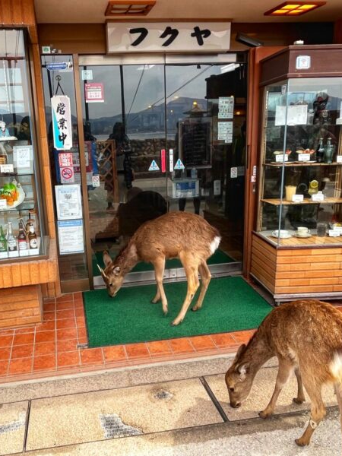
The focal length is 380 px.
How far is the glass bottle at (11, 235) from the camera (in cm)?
501.2
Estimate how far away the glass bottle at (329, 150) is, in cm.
546.5
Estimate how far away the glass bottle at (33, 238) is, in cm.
511.7
